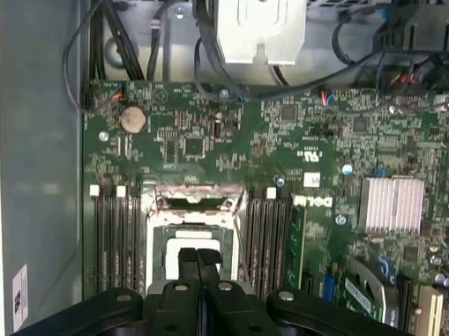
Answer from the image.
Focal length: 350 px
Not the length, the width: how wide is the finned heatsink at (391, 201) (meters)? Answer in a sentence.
The finned heatsink at (391, 201) is roughly 0.048 m across.
